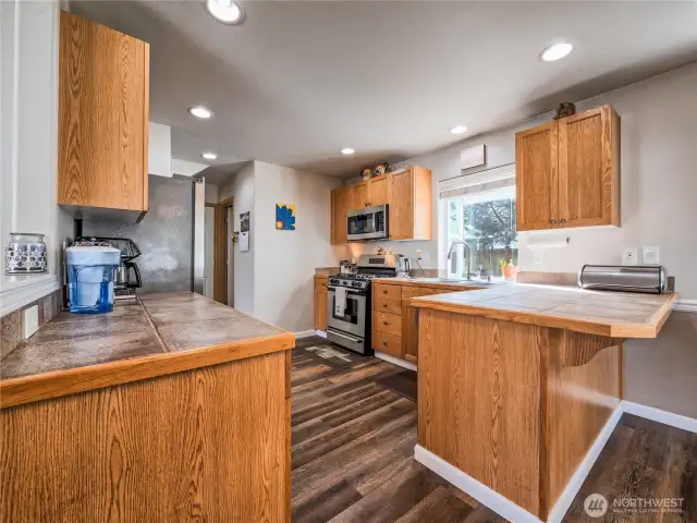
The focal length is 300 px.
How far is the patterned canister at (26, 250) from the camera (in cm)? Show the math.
Edge pixels: (5, 253), (47, 253)
True span ≈ 13.5 cm
Span in pixels = 47 − 5 = 42 px
Distance from the camera = focal length × true span ÷ span in pixels = 300 × 13.5 ÷ 42 = 96.4 cm
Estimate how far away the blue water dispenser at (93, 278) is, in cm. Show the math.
Edge pixels: (93, 244), (93, 313)
True span ≈ 28.5 cm
Span in pixels = 313 − 244 = 69 px
Distance from the camera = focal length × true span ÷ span in pixels = 300 × 28.5 ÷ 69 = 123.9 cm
